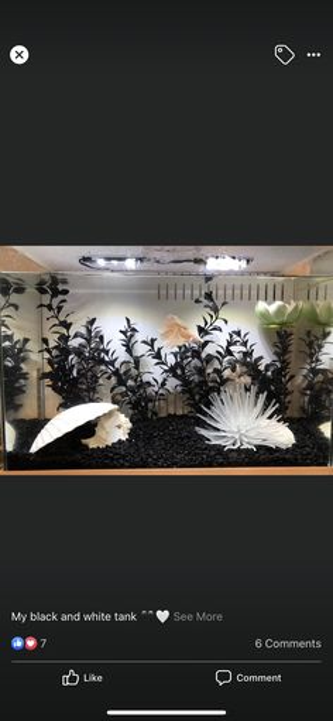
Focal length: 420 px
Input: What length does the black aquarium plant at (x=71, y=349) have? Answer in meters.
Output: around 0.168 m
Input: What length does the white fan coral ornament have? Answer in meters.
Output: around 0.118 m
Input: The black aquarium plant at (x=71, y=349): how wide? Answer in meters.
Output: around 0.078 m
